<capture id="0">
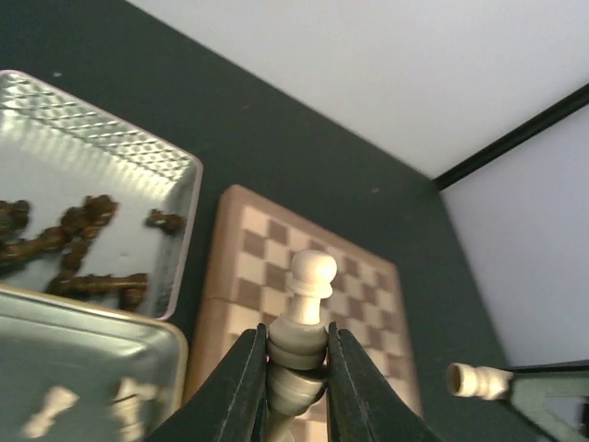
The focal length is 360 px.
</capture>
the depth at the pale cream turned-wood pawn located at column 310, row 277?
Approximately 8.4 cm.

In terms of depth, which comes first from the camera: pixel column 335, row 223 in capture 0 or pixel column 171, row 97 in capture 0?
Pixel column 171, row 97 in capture 0 is closer to the camera.

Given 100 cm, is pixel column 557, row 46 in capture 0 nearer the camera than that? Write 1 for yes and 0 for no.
1

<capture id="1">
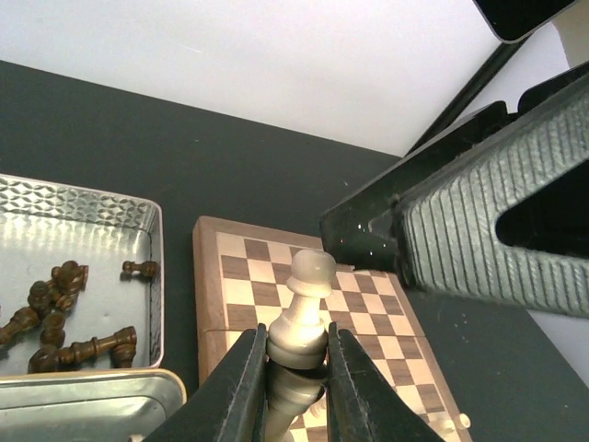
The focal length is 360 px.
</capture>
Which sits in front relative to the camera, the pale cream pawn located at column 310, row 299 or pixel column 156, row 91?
The nearer one is the pale cream pawn located at column 310, row 299.

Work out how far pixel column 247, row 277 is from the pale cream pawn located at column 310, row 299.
About 30.7 cm, straight-line.

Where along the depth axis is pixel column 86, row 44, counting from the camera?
Looks like 51.6 cm.

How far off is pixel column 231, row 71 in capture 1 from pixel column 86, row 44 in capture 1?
Approximately 22.2 cm.

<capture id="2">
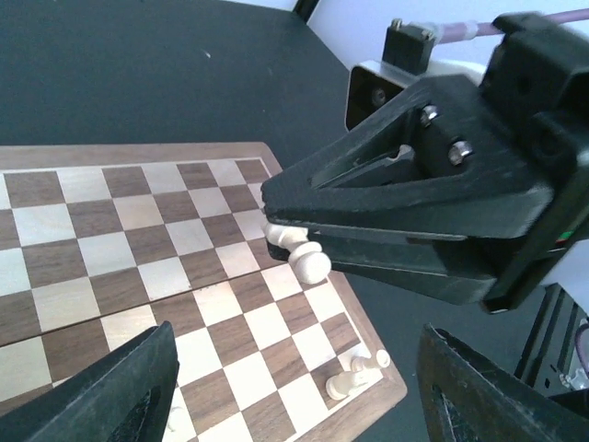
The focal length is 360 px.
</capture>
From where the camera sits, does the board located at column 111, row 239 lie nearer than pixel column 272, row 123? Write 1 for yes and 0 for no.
1

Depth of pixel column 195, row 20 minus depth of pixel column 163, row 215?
Something like 24.2 cm.

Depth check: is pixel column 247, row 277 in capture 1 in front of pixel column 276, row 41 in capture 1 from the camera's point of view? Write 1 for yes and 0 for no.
1

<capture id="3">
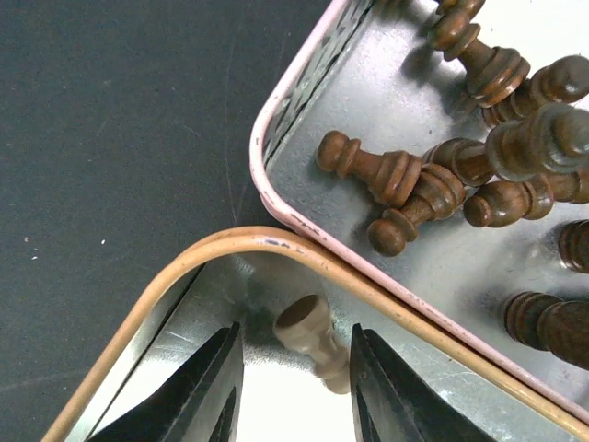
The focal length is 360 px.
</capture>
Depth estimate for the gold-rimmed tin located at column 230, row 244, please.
5.7 cm, roughly.

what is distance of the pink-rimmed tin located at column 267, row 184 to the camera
The pink-rimmed tin located at column 267, row 184 sits about 6.4 cm away.

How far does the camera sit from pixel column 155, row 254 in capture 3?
I'd say 11.1 cm.

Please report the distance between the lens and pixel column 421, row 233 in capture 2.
Around 11.0 cm.

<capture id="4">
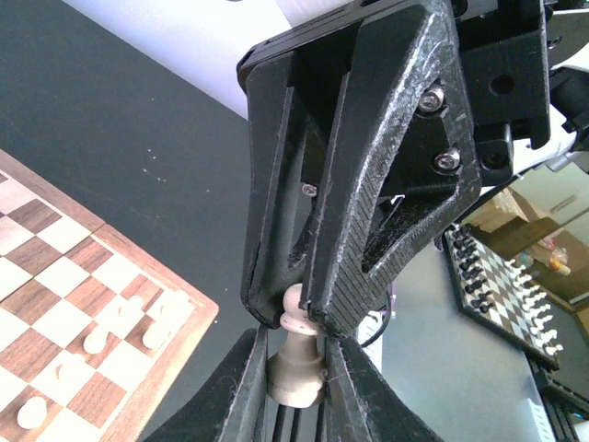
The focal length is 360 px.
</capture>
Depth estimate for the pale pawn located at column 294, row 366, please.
That's 8.6 cm.

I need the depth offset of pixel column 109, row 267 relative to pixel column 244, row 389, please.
27.1 cm.

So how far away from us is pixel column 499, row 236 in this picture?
Pixel column 499, row 236 sits about 323.7 cm away.

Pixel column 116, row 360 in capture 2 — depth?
Looks like 7.1 cm.

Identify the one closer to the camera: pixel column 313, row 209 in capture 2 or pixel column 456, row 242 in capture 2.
Pixel column 313, row 209 in capture 2 is nearer the lens.

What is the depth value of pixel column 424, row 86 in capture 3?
Estimated at 11.3 cm.

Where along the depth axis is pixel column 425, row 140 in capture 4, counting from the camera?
Around 10.4 cm.

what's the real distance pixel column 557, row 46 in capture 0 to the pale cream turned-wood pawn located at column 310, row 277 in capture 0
It's about 84.1 cm.

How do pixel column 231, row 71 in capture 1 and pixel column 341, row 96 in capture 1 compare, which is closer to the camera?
Going with pixel column 231, row 71 in capture 1.

